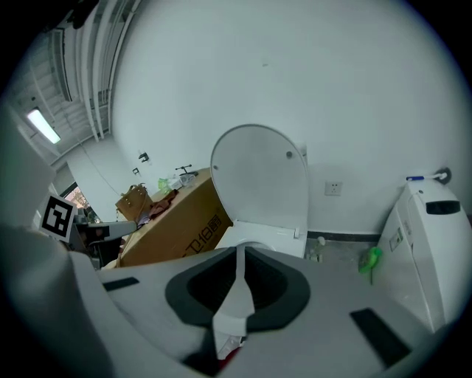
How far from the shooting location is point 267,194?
0.376 meters

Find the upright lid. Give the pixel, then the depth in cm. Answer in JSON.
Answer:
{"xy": [258, 178], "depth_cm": 36.3}

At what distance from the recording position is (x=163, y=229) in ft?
1.267

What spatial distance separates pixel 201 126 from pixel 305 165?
2.039 feet

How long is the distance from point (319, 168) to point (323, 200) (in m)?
0.190

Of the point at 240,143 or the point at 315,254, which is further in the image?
the point at 315,254

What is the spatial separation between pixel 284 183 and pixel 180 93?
0.807 meters

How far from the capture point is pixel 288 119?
1.287 feet

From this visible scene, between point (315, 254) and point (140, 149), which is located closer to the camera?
point (315, 254)

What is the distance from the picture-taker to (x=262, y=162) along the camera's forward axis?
328mm

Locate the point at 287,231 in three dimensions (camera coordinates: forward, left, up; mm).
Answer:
(398, -194, -155)

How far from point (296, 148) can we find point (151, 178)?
210.8 centimetres

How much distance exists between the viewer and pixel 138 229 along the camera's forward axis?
0.382 metres

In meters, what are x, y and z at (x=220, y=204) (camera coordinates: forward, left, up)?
(0.656, 0.097, -0.076)

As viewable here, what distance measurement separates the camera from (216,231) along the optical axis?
61.9cm

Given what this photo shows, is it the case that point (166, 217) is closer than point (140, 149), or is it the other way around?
point (166, 217)

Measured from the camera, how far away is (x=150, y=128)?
879 millimetres

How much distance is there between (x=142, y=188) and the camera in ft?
1.801
